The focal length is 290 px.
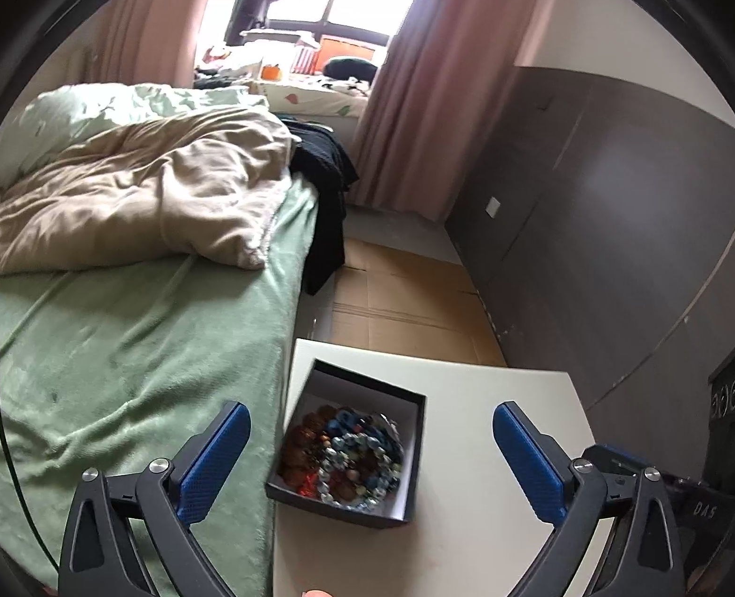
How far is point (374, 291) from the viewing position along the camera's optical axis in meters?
1.131

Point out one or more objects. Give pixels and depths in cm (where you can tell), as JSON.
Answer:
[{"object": "dark wardrobe", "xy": [603, 227], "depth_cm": 64.7}, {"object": "bed", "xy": [132, 359], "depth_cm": 22.4}, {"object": "white table", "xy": [486, 462], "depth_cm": 25.7}, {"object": "beige quilt", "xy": [132, 193]}, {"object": "small black box", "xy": [415, 467], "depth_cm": 18.9}]

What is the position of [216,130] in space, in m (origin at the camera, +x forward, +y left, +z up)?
(0.507, 0.336, 0.385)

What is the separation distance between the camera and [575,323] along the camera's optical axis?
2.380 ft

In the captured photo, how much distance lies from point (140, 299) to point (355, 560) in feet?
1.197

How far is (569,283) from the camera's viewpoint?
0.777 meters

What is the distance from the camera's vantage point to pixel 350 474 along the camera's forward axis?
0.191m

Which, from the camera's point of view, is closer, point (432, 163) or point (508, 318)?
point (508, 318)

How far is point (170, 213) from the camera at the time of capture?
30.1cm

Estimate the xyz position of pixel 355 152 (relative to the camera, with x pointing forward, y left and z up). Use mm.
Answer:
(1368, 61, 759)

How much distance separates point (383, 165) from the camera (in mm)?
1431

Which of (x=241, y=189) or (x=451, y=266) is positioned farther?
(x=451, y=266)

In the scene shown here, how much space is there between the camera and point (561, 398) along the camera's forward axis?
0.351m

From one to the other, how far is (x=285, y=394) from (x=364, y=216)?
1.413 m

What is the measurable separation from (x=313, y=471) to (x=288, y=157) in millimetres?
644

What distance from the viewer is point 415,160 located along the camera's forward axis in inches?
56.20

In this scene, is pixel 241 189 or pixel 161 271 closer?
pixel 161 271

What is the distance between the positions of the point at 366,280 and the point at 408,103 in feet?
3.050
